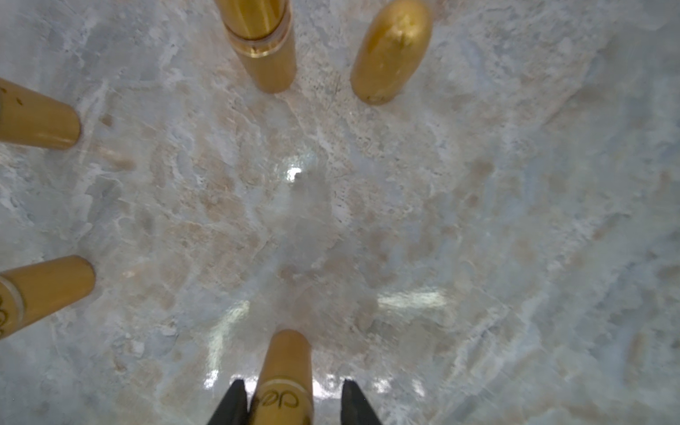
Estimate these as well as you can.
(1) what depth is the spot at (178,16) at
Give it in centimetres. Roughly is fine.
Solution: ~11 cm
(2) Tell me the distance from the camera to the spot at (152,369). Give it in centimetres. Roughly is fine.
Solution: ~12 cm
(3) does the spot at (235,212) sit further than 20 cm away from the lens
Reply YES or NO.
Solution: NO
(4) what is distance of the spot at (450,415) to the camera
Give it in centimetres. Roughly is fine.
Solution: ~13 cm
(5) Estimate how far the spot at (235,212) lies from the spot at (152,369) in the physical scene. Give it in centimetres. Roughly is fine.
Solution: ~7 cm
